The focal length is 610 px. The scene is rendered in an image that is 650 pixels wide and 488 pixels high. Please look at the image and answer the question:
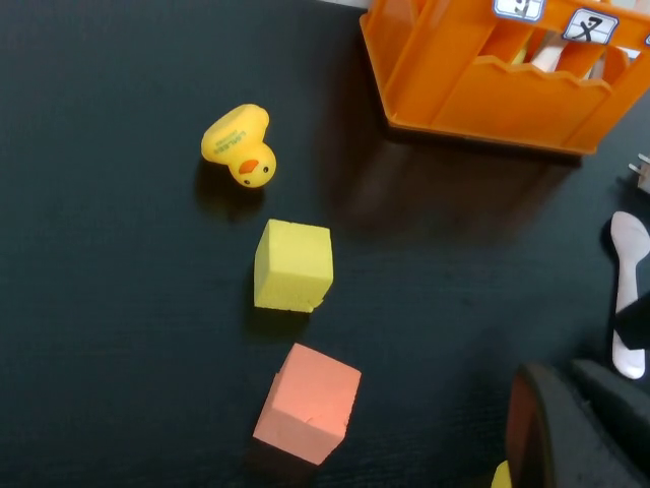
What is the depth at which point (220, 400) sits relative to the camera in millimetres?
313

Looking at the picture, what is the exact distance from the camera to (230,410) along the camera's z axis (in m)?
0.311

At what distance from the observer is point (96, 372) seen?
0.990 ft

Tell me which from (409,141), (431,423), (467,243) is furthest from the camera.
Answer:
(409,141)

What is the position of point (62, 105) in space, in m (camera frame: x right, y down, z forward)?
(-0.167, -0.095, 0.400)

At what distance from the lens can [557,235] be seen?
0.483 metres

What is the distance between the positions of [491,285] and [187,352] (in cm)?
21.7

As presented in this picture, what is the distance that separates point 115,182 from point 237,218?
0.250 ft

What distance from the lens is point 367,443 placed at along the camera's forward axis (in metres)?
0.324

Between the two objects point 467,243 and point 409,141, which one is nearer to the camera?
point 467,243

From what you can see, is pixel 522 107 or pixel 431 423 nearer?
pixel 431 423

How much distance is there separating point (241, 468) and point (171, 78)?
0.285 m

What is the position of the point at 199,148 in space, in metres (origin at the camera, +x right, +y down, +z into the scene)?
(-0.082, -0.070, 0.416)

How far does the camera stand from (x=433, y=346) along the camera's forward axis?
378 mm

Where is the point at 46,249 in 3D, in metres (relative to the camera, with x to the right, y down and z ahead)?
(-0.148, -0.002, 0.333)

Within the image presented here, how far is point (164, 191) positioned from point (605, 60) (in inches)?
13.98

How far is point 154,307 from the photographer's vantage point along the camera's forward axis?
1.093 feet

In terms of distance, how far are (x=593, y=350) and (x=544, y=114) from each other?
196mm

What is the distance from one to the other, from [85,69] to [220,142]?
12.5cm

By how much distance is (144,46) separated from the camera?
0.462 metres

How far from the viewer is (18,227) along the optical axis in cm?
33.6

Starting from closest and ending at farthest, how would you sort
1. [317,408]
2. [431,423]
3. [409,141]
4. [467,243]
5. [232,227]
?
[317,408], [431,423], [232,227], [467,243], [409,141]

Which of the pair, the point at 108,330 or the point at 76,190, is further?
the point at 76,190
